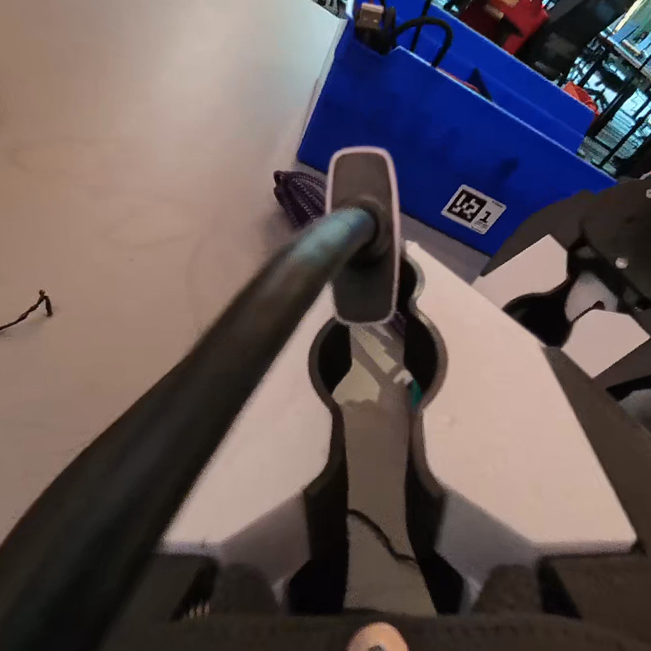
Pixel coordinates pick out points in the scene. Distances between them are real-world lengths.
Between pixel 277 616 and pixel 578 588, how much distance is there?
0.110ft

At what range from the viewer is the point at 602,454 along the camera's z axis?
0.071m

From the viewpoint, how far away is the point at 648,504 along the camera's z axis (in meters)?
0.064

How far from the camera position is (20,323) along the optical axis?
0.199 m

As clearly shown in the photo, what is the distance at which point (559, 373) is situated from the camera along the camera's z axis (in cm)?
8.5

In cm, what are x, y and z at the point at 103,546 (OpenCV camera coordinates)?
(-2.5, 2.6, 6.6)

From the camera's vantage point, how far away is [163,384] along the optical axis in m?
0.064

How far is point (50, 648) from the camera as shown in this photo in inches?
2.31

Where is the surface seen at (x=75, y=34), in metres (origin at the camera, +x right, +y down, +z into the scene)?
(-0.156, -0.187, 0.341)

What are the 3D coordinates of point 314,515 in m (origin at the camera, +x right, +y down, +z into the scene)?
(-0.001, 0.025, 0.071)

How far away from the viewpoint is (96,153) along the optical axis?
276 mm

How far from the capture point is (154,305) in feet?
0.753

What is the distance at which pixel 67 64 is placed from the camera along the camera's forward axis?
1.033 feet
